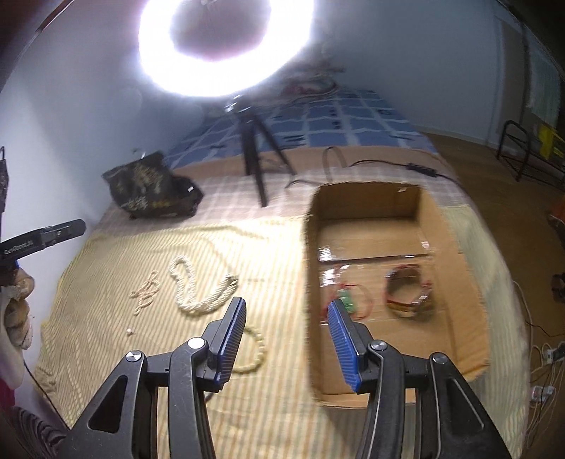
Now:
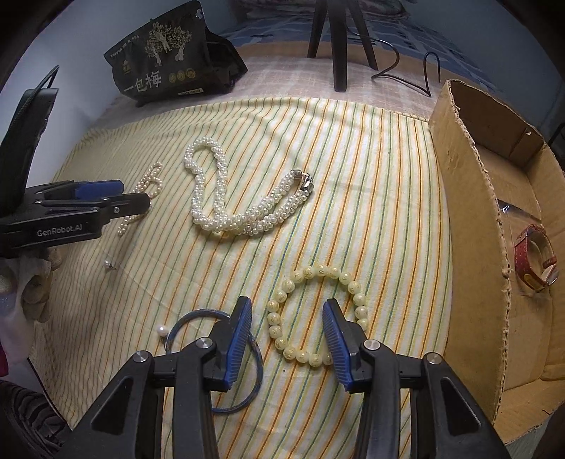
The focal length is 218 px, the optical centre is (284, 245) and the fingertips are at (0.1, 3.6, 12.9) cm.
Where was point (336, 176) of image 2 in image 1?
[250, 275]
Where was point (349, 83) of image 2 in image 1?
[271, 197]
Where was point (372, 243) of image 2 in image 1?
[267, 309]
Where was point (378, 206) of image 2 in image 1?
[272, 288]
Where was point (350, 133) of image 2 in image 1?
[261, 244]
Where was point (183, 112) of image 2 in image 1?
[165, 233]
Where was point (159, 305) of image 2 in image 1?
[164, 350]
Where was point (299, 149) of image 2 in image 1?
[232, 260]
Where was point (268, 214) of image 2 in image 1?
[215, 300]
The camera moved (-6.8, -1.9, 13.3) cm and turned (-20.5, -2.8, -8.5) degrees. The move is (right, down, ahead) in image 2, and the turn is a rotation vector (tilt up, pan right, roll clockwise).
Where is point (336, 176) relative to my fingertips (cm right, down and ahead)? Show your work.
Same point in image 1: (250, 275)
Lens distortion: small
Without the rotation = (250, 275) rotated by (20.5, 2.8, 8.5) degrees = (262, 192)
Parallax in x = 262 − 336 = -74 px
Pixels from centre = 262 − 284 = -22 px
Depth = (focal length × move right − pixels from centre × move ahead) ÷ parallax = (218 × (-6.8) − (-22) × 13.3) ÷ (-74) = (-1482.4 − (-292.6)) ÷ (-74) = -1189.8 ÷ (-74) = 16.1 cm
Right of the camera ≈ 4.1 cm
Down from the camera ≈ -5.4 cm
Offset = (right, down, depth) − fingertips = (4.1, -5.4, 16.1) − (0.1, 3.6, 12.9) = (4.0, -9.0, 3.2) cm
Would closing now pinch that exact spot? no
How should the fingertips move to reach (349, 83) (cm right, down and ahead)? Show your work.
Same point in image 1: (271, 197)
Lens distortion: too large to triangulate
Estimated depth ≈ 20.9 cm
Right of the camera ≈ 8.3 cm
Down from the camera ≈ -20.5 cm
Offset = (right, down, depth) − fingertips = (8.3, -20.5, 20.9) − (0.1, 3.6, 12.9) = (8.2, -24.1, 8.0) cm
Would closing now pinch that exact spot? no
